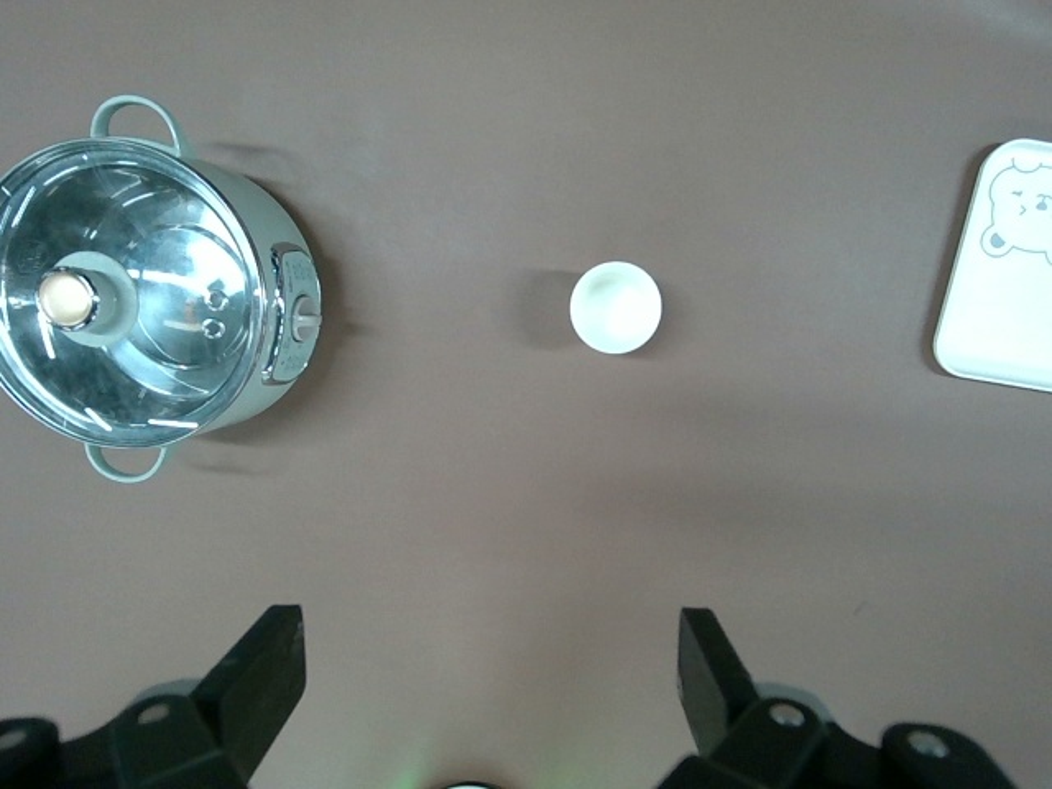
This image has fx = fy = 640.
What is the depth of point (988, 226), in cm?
59.2
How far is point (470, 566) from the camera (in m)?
0.665
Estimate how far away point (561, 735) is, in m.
0.691
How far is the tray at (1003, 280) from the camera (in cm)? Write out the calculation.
Physical size ≈ 21.7 cm
Edge pixels: (989, 148), (989, 382)
Apparent size = 382 - 148 = 234 px
Distance from the camera = focal length × physical size / apparent size = 640 × 21.7 / 234 = 59.4 cm
